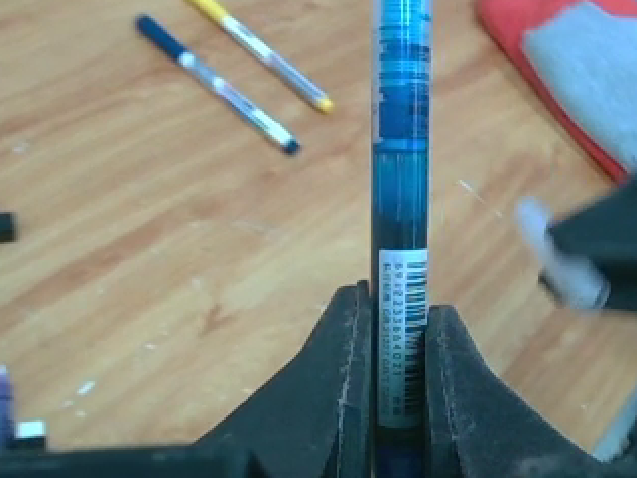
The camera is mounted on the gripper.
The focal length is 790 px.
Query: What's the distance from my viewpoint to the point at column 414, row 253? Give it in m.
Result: 0.125
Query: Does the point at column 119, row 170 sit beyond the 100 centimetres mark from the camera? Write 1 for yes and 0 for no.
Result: 0
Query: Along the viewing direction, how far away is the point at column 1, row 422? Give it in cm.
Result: 37.0
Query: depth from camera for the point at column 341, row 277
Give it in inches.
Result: 18.8
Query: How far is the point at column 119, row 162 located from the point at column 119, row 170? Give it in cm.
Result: 0.6
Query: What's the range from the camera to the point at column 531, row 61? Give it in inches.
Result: 24.6
